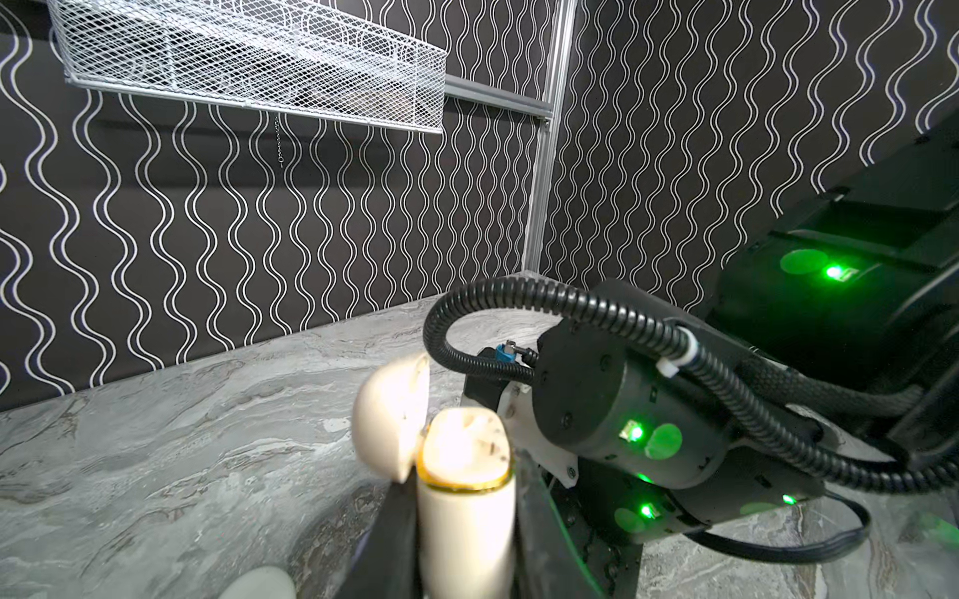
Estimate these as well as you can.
- What's the lid located at <391, 404>'s width? Measure in centimetres.
= 1.7
- In this picture, how far from the camera is the lid located at <391, 404>? Measure in centimetres.
= 7.4
